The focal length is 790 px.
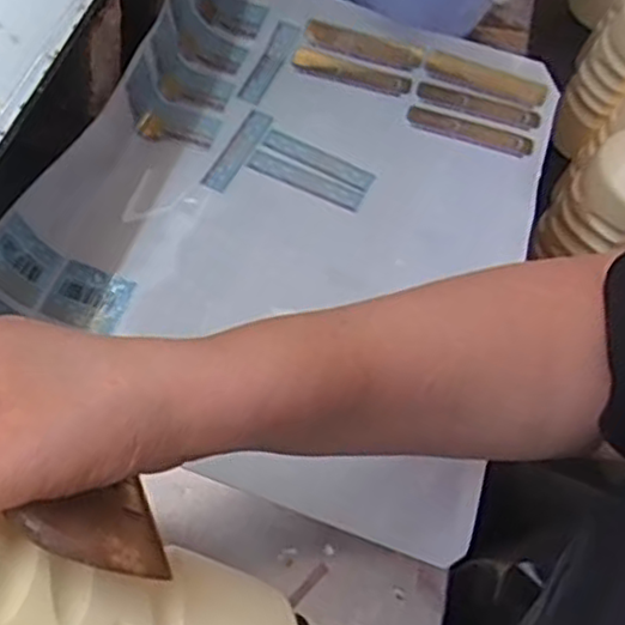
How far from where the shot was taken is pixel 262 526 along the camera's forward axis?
1.392 feet

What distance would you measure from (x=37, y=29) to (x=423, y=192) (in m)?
0.28

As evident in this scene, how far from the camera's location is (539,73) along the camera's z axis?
62.3 centimetres

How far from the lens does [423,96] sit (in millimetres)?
615

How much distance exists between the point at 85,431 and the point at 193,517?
177 mm

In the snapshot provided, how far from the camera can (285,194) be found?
545mm

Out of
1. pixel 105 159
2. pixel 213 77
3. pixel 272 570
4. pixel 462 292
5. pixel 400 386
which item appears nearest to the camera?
pixel 400 386

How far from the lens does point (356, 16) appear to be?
0.63 m

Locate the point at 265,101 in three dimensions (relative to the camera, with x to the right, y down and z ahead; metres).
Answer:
(-0.036, -0.159, 0.585)

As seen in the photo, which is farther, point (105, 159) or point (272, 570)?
point (105, 159)

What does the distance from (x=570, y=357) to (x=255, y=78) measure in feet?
1.16

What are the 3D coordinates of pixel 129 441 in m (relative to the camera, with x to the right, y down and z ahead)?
(-0.061, 0.043, 0.257)

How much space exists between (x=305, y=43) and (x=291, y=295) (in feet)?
0.76

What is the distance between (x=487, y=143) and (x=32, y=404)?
44.1 cm

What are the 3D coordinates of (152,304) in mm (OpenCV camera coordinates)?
(-99, -5, 476)

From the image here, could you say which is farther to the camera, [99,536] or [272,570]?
[272,570]

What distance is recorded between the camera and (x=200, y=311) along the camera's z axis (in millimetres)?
482

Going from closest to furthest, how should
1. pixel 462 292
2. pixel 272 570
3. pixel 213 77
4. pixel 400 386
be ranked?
pixel 400 386
pixel 462 292
pixel 272 570
pixel 213 77

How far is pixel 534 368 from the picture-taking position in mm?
341

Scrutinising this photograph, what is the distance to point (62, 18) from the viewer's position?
416 millimetres

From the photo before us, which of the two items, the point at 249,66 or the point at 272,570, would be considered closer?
the point at 272,570

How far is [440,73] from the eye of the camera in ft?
2.04

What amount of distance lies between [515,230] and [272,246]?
0.17 metres
